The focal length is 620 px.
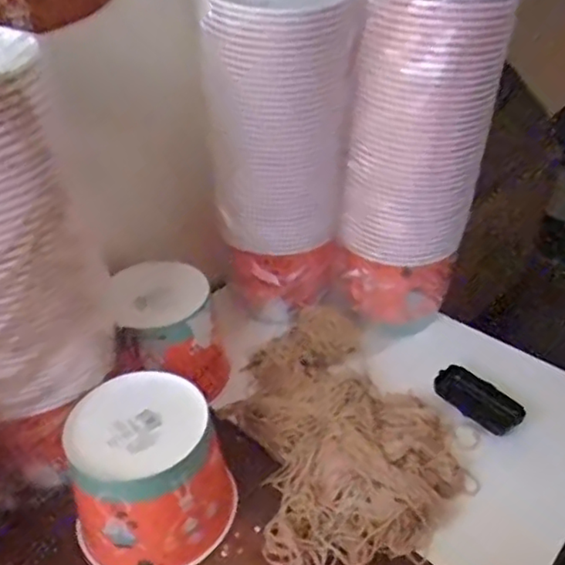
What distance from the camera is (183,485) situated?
554mm

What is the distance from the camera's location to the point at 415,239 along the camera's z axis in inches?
30.46

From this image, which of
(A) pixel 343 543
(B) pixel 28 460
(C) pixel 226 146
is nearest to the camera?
(A) pixel 343 543

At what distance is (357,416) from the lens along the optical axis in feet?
2.20

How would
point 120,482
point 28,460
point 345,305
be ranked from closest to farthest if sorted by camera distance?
1. point 120,482
2. point 28,460
3. point 345,305

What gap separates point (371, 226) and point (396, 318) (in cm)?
12.9

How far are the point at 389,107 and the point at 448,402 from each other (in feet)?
1.18

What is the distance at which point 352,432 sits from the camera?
64.6 centimetres

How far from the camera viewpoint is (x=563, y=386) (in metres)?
0.80

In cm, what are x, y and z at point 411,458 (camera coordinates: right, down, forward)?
(13.7, 18.7, 64.6)

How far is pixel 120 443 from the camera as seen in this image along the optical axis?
0.57 meters

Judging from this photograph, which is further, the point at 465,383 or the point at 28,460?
the point at 465,383

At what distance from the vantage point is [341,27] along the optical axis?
2.085 feet

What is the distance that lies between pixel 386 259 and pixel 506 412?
242 millimetres

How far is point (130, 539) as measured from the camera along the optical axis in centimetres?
56.5

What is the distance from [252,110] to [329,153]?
3.93 inches

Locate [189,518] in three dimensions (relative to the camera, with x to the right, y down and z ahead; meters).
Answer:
(-0.086, 0.218, 0.566)

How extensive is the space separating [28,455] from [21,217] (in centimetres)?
30.4

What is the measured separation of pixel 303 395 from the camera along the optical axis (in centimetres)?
68.3

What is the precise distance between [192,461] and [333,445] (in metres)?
0.15

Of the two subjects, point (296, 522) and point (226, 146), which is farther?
point (226, 146)

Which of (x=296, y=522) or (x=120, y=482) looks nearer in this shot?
(x=120, y=482)

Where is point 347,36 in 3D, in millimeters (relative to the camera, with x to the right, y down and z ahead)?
(67, -251, 640)
